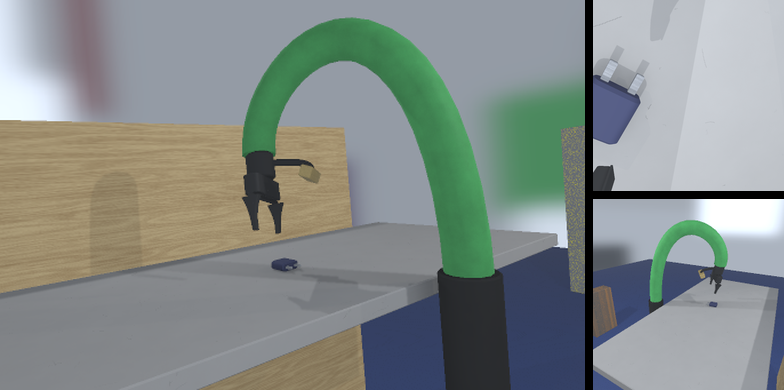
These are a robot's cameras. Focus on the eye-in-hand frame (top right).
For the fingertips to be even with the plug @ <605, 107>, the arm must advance 0.058 meters.
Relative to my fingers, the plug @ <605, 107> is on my left.
